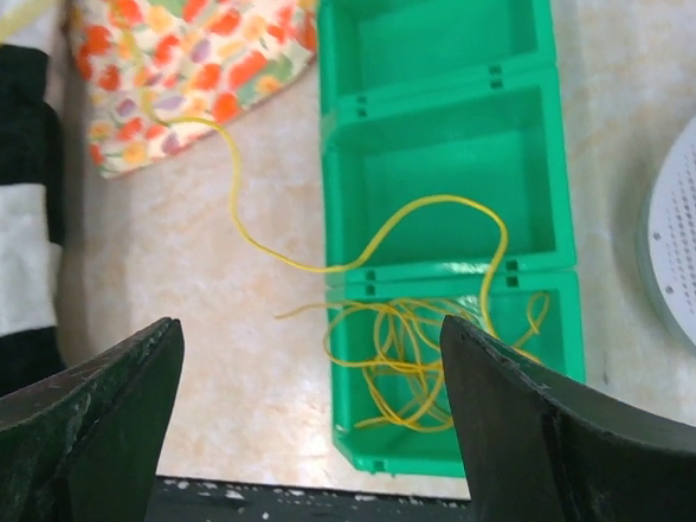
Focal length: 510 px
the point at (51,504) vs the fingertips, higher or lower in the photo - Lower.
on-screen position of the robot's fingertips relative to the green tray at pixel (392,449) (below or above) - Above.
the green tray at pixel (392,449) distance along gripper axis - 4.1cm.
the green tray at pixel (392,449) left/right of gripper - Right.
